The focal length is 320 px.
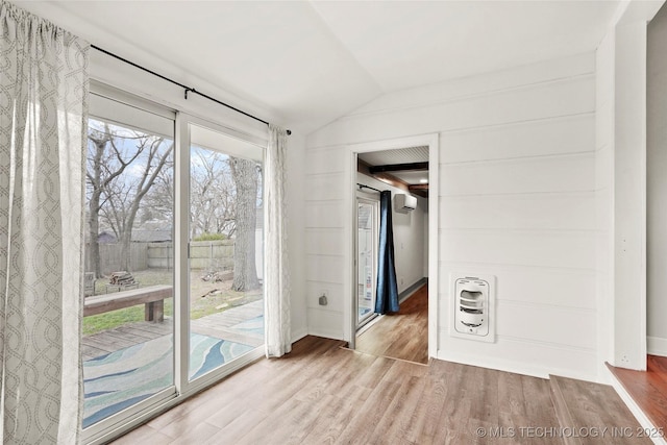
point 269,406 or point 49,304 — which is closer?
point 49,304

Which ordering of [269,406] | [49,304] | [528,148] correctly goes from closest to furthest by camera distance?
[49,304]
[269,406]
[528,148]

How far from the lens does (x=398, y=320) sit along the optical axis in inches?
188

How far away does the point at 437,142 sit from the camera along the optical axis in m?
3.00

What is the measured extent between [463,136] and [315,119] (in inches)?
57.9

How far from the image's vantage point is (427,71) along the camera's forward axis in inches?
111

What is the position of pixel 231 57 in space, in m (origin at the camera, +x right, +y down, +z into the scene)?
(-0.70, -1.13, 2.23)

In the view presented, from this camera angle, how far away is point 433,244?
302 centimetres

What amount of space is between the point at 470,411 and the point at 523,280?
1.14 metres

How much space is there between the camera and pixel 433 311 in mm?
2996

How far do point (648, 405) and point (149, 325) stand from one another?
9.76 ft

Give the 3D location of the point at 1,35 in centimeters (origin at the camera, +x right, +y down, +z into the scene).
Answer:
(-140, -79, 136)

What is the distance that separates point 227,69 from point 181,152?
0.68 m

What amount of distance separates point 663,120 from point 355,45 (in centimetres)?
221

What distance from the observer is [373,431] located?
1.96 metres

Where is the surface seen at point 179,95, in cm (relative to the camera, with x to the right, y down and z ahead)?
(-109, -90, 229)

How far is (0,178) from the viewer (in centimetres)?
137

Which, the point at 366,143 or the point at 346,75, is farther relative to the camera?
the point at 366,143

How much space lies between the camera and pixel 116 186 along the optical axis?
6.53 ft

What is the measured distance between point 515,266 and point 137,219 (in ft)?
9.46

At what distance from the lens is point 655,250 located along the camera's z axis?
7.27 ft

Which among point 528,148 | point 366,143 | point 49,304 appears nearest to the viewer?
point 49,304

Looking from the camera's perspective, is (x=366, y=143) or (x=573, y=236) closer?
(x=573, y=236)
